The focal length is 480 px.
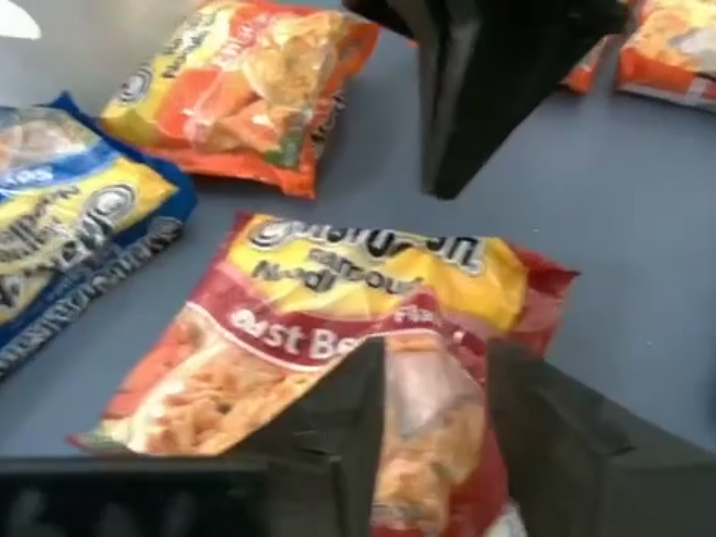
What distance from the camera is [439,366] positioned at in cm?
13.6

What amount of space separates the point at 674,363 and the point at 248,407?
15.3 cm

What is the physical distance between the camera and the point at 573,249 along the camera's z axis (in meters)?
0.208

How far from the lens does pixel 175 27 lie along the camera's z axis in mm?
290

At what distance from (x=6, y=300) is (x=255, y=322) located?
0.337 feet

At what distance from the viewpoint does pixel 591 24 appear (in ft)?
0.483

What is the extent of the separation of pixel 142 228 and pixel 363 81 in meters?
0.161

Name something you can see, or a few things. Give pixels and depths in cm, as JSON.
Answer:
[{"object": "red roast-beef packet", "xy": [315, 321], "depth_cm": 15.3}]

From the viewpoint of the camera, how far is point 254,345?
15.1cm

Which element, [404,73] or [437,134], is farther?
[404,73]

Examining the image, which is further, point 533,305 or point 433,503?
point 533,305

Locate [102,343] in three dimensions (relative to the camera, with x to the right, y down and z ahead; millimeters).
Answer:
(-101, 30, 198)

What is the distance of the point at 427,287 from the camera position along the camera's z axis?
154mm

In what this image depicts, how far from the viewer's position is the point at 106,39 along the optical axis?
0.258 metres

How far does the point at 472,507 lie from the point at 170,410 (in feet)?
0.286

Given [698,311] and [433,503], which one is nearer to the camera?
[433,503]

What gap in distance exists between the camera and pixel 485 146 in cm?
16.5

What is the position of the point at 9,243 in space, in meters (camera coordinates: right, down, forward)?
(-0.137, -0.010, 0.199)
